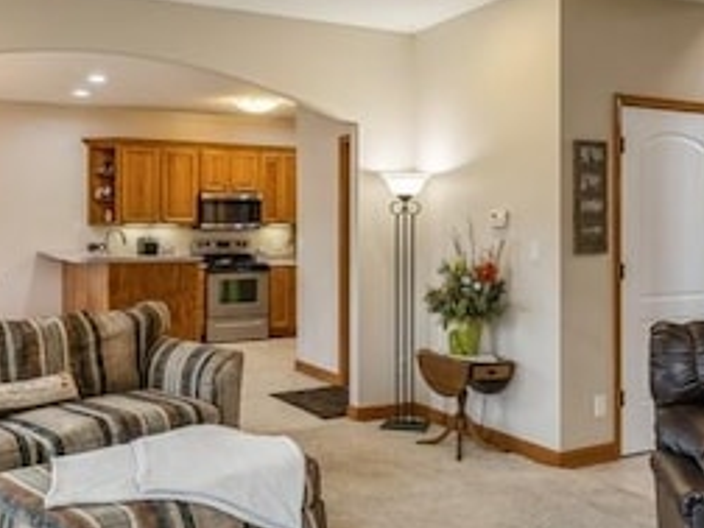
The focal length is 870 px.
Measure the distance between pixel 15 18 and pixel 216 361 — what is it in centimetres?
225

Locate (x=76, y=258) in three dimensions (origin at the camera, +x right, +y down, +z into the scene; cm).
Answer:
(-285, -7, 897)

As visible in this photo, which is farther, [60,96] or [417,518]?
[60,96]

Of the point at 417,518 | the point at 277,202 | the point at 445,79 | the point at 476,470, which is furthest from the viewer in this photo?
the point at 277,202

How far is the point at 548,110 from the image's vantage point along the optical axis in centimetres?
485

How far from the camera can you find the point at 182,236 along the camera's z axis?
10.1 meters

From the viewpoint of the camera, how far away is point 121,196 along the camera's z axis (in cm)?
948

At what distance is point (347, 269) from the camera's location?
687cm

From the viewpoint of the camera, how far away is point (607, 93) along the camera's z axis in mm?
4942

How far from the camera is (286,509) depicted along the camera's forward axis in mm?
3181

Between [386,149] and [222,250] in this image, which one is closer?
[386,149]

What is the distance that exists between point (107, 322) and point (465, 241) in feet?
7.53

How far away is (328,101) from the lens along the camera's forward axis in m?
5.78

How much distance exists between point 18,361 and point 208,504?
1729mm

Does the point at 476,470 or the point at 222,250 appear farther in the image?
the point at 222,250

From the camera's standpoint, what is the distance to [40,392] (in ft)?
13.6

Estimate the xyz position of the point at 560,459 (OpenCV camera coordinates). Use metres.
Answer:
(1.15, 1.08, 4.88)

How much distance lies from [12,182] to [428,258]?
17.0 feet

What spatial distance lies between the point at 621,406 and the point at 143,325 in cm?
277

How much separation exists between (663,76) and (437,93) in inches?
57.8

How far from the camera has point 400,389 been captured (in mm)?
6087

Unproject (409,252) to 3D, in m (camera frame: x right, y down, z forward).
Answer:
(0.40, -0.09, 6.05)

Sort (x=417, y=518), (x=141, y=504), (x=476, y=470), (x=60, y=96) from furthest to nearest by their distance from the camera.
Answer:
(x=60, y=96), (x=476, y=470), (x=417, y=518), (x=141, y=504)
